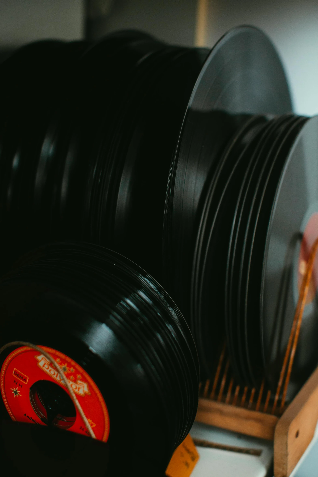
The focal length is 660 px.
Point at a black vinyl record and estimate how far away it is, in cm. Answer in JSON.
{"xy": [209, 134], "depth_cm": 64.8}
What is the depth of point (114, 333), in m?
0.517
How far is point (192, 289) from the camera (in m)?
0.629
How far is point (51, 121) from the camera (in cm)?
66.2
